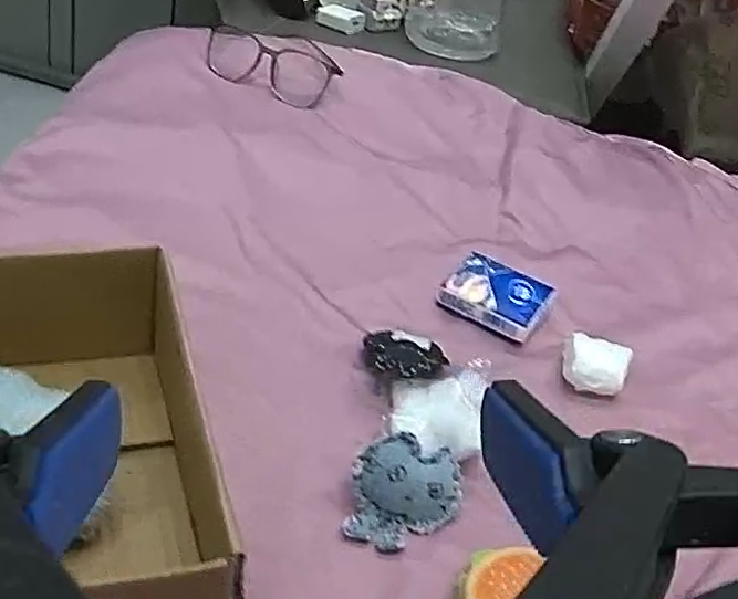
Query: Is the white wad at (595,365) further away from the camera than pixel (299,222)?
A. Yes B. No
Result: B
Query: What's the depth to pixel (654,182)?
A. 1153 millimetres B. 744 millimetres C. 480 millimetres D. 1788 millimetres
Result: B
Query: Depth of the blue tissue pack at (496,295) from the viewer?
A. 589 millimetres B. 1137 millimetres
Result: A
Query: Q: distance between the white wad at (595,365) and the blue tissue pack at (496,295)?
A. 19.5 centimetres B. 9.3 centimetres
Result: B
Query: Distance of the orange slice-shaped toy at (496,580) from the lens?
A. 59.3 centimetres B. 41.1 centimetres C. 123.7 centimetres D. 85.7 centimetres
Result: B
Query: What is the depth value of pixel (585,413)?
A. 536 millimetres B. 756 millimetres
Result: A
